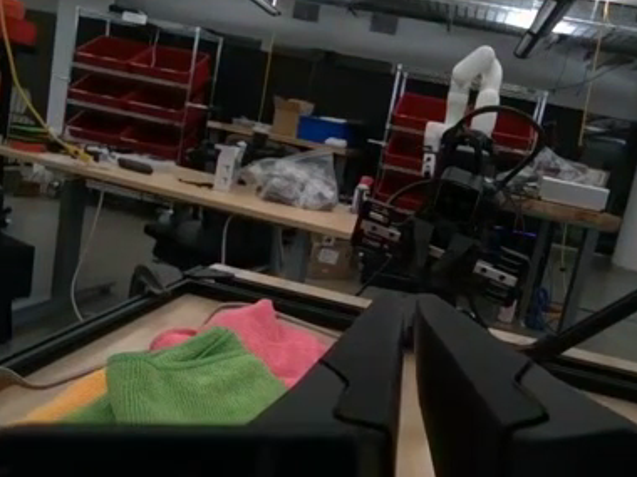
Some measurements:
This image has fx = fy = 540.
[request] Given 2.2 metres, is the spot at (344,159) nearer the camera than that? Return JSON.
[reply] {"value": false}
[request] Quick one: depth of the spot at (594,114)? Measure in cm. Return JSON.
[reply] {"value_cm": 492.2}
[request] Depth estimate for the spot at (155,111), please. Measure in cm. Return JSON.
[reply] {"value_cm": 480.1}
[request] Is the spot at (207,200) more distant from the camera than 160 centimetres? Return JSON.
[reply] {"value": true}
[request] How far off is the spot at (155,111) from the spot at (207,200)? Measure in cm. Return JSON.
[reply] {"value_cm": 295.6}
